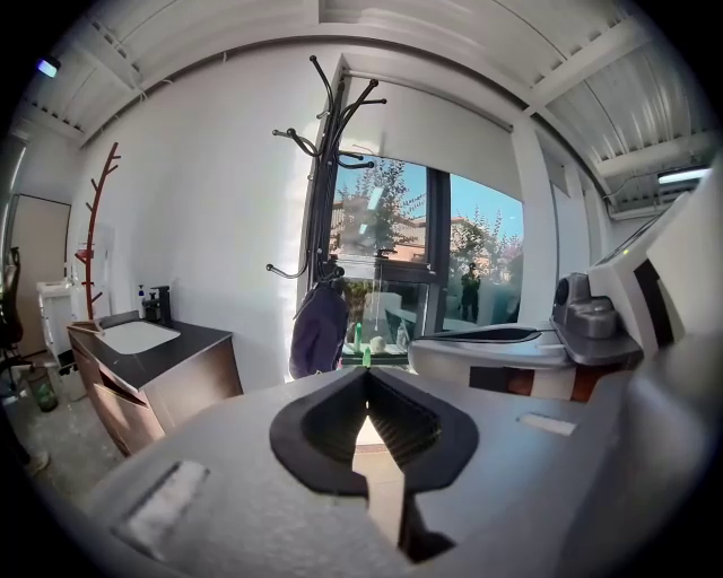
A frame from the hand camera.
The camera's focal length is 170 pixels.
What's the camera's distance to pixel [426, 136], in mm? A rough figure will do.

The camera is 840 millimeters from pixel [426, 136].

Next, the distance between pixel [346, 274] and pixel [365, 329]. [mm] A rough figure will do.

The distance is about 423 millimeters.

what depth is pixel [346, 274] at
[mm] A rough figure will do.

About 961 millimeters from the camera.

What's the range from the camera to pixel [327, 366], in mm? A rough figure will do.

About 350 millimeters.

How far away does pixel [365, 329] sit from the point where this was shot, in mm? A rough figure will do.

Roughly 1153 millimeters.

